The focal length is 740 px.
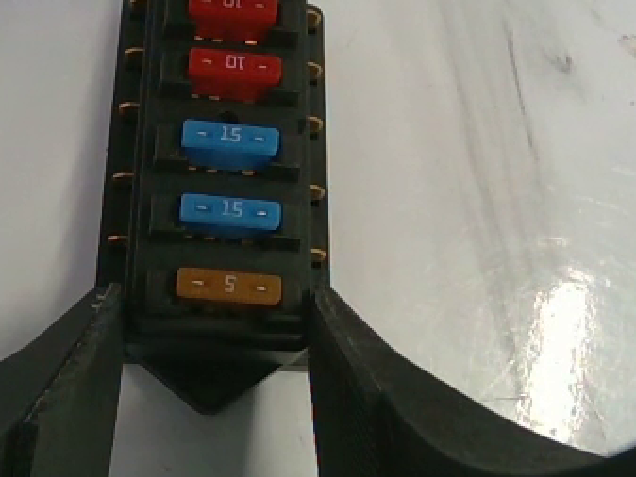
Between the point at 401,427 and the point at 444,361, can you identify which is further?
the point at 444,361

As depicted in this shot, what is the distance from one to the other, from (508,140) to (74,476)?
0.146m

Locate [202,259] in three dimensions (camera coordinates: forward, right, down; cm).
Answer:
(14.0, -2.2, 0.4)

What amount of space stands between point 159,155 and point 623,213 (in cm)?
12.4

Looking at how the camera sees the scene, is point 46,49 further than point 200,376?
Yes

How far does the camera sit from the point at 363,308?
177 mm

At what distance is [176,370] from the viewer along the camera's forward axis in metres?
0.155

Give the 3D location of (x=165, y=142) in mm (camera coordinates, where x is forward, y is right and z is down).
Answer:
(145, -31, -19)

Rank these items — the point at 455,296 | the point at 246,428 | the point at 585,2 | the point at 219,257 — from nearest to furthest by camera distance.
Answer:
the point at 219,257 → the point at 246,428 → the point at 455,296 → the point at 585,2

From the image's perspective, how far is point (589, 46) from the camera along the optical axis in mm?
218

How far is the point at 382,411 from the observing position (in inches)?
3.45

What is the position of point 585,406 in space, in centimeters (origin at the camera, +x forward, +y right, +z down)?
(18.2, 6.1, 3.9)

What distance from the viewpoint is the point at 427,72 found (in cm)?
20.3

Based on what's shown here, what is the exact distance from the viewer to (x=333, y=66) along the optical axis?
19.7 centimetres

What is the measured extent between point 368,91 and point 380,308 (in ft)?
0.191

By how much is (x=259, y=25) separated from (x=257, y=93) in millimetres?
15

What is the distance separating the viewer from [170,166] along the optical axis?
0.476ft

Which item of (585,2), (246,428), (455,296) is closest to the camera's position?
(246,428)

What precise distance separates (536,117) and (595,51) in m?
0.030

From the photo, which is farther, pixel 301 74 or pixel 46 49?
pixel 46 49

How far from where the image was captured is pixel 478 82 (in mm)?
205

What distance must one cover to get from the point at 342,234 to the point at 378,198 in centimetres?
1.4

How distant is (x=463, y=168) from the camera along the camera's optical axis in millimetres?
196
